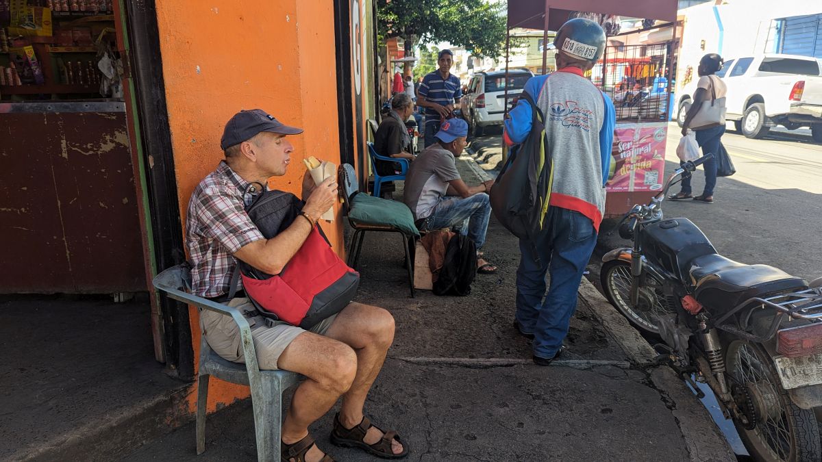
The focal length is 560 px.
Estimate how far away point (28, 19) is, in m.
3.72
